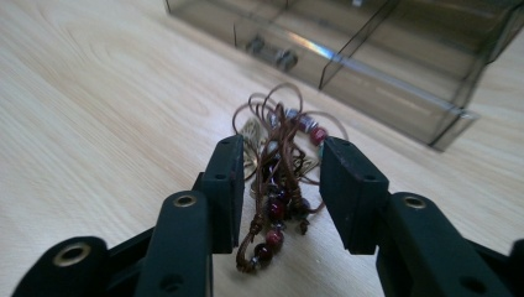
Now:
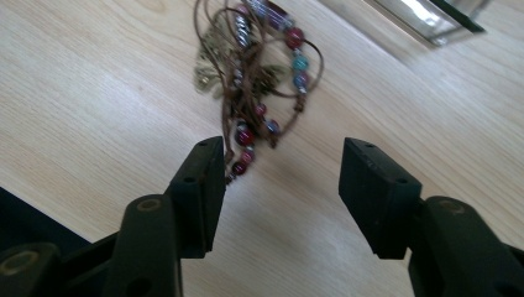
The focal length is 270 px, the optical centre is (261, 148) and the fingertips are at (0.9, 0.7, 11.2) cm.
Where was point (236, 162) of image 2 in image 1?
[261, 243]
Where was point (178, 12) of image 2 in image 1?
[219, 117]
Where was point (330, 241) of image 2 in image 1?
out of view
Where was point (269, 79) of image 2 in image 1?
[299, 163]
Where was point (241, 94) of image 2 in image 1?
[275, 163]
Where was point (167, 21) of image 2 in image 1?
[209, 121]
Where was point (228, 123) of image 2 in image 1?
[259, 189]
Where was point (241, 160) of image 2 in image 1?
[268, 240]
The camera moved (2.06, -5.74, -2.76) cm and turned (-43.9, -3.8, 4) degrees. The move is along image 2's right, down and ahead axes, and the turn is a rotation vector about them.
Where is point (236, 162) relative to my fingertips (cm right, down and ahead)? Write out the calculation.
Same point in image 1: (261, 243)
Lens distortion: small
With the camera's turn undone = (261, 243) rotated by (43.9, 3.8, -4) degrees = (279, 24)
Shift in y = 24 − 162 = -138 px
Pixels from centre = 24 − 148 = -124 px
Depth = (focal length × move down − pixels from centre × move ahead) ÷ shift = (270 × (-5.74) − (-124) × (-2.76)) ÷ (-138) = (-1549.8 − 342.24) ÷ (-138) = -1892.04 ÷ (-138) = 13.7 cm
Right of the camera = (x − centre x) × depth ÷ focal length = (236 − 261) × 13.7 ÷ 270 = -1.3 cm
Down from the camera = (y − centre y) × depth ÷ focal length = (162 − 148) × 13.7 ÷ 270 = 0.7 cm
Offset = (right, down, depth) − fingertips = (-1.3, 0.7, 13.7) − (0.9, 0.7, 11.2) = (-2.2, 0.0, 2.5) cm
Between the fingers? no
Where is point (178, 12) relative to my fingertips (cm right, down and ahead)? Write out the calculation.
Same point in image 1: (219, 117)
Lens distortion: small
With the camera's turn undone = (219, 117) rotated by (43.9, 3.8, -4) degrees = (207, -171)
Shift in y = -171 − 12 = -183 px
Pixels from centre = -171 − 148 = -319 px
Depth = (focal length × move down − pixels from centre × move ahead) ÷ shift = (270 × (-5.74) − (-319) × (-2.76)) ÷ (-183) = (-1549.8 − 880.44) ÷ (-183) = -2430.24 ÷ (-183) = 13.3 cm
Right of the camera = (x − centre x) × depth ÷ focal length = (178 − 261) × 13.3 ÷ 270 = -4.1 cm
Down from the camera = (y − centre y) × depth ÷ focal length = (12 − 148) × 13.3 ÷ 270 = -6.7 cm
Offset = (right, down, depth) − fingertips = (-4.1, -6.7, 13.3) − (0.9, 0.7, 11.2) = (-5.0, -7.4, 2.1) cm
Between the fingers? no
